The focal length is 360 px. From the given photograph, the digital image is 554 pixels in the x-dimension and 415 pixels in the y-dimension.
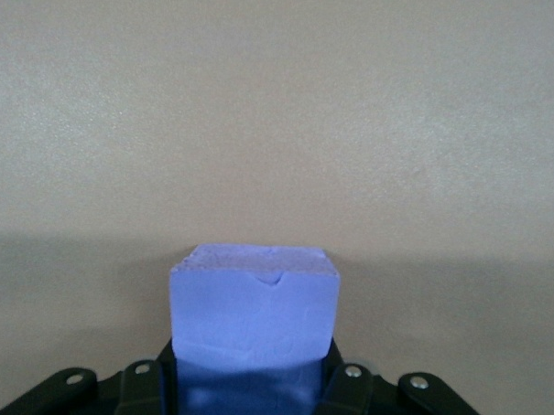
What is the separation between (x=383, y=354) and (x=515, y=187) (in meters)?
0.111

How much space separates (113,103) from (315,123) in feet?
0.319

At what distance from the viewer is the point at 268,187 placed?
0.574ft

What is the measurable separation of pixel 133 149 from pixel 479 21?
0.602 ft

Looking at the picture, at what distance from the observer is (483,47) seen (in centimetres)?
18.0

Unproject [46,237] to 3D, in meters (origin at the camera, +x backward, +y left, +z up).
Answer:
(-0.169, 0.111, -0.014)

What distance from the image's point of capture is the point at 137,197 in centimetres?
17.1

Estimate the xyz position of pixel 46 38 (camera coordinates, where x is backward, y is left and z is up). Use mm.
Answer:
(-166, 108, 79)

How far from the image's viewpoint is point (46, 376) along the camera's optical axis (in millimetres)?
171

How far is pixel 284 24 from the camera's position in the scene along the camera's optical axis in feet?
0.568

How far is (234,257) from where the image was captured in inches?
5.43

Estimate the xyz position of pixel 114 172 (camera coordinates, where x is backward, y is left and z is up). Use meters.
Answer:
(-0.170, 0.078, 0.017)

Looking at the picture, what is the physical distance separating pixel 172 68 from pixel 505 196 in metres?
0.180

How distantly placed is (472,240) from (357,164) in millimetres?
73

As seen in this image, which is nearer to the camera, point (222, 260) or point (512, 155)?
point (222, 260)

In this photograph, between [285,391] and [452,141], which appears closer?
[285,391]

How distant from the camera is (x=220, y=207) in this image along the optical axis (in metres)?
0.174

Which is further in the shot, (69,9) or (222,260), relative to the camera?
(69,9)

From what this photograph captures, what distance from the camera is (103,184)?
0.170 metres

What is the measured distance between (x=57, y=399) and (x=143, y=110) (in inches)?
4.88

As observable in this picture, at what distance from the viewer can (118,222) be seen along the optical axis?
17.1 centimetres
